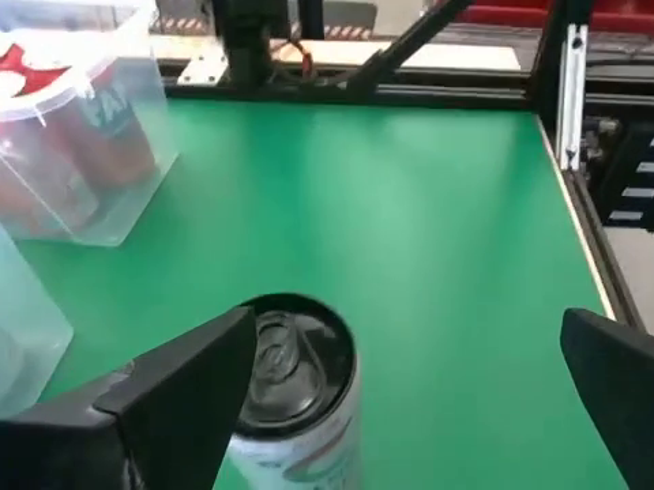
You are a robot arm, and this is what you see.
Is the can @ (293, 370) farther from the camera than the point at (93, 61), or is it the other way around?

The point at (93, 61) is farther.

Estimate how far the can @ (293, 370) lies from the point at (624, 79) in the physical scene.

Around 61.8 centimetres.

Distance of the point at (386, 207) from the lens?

Depth: 43.1 centimetres.

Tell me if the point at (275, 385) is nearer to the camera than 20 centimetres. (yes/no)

Yes

